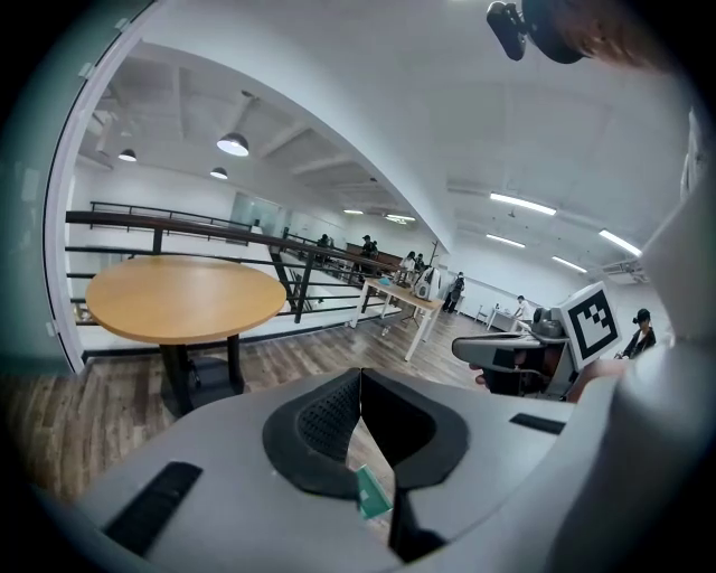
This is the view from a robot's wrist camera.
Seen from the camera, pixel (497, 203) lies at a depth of three hundred fifty-seven centimetres.
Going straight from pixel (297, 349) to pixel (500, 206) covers five hundred sixty-five centimetres.
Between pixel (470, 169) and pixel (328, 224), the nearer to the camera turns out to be pixel (470, 169).
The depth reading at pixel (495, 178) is two hundred eighty-one centimetres.
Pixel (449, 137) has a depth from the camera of two hundred thirty centimetres.
